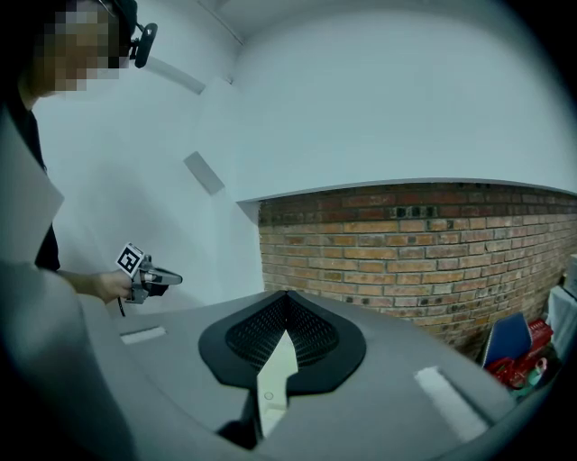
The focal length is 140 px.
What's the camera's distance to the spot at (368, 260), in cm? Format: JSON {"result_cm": 53.7}
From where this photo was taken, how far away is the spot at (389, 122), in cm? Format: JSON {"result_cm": 33.2}
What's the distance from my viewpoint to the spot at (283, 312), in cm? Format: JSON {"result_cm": 9.9}
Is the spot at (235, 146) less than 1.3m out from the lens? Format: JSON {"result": true}
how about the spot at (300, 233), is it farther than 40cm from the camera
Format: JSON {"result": true}
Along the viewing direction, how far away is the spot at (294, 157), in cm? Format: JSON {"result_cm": 50.1}
